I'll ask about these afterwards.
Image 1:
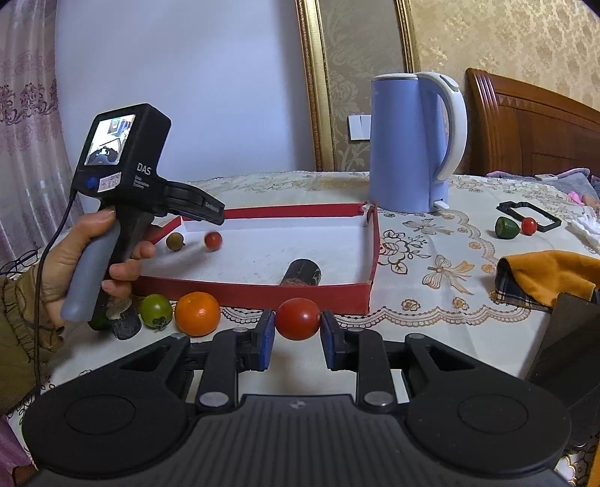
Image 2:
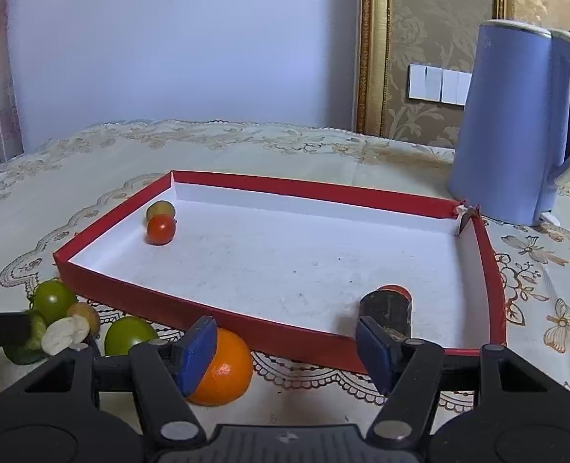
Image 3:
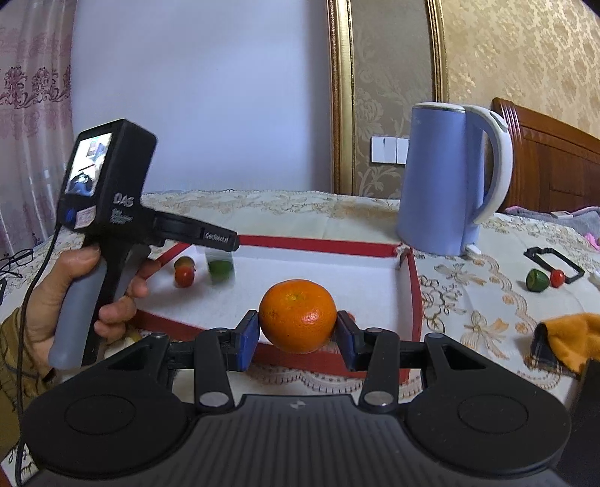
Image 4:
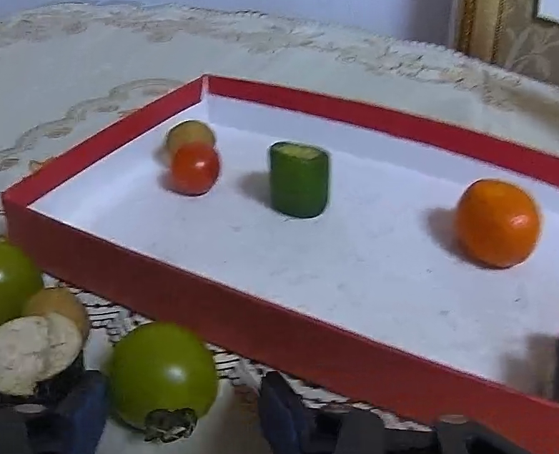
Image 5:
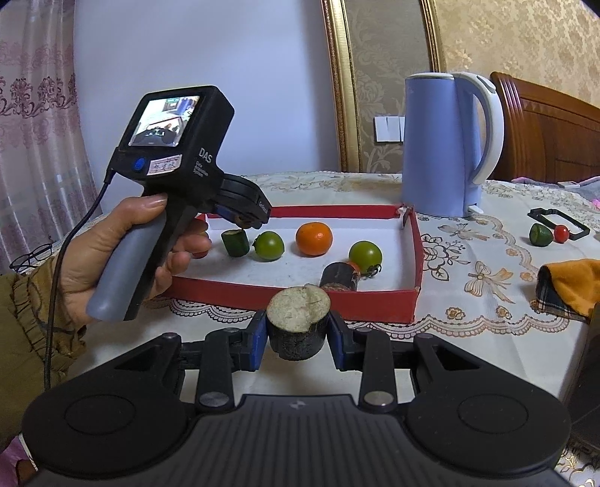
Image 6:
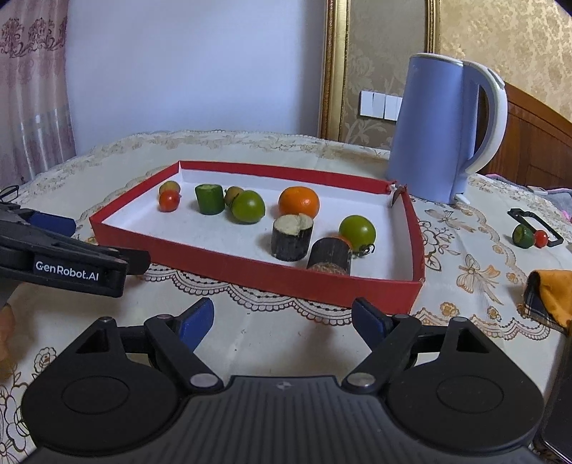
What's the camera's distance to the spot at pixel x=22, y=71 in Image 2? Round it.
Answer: 97 centimeters.
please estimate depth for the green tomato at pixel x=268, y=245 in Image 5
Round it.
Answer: About 32 centimeters.
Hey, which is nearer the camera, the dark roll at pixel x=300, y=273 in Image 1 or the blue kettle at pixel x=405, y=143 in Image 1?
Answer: The dark roll is in front.
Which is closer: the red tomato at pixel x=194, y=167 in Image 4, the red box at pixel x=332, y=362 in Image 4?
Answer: The nearer one is the red box.
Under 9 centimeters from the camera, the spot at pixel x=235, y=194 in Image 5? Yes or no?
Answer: No
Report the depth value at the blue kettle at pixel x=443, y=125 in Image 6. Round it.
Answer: Somewhere near 31 centimeters.
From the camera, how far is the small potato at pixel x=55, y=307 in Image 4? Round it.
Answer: Its depth is about 16 centimeters.
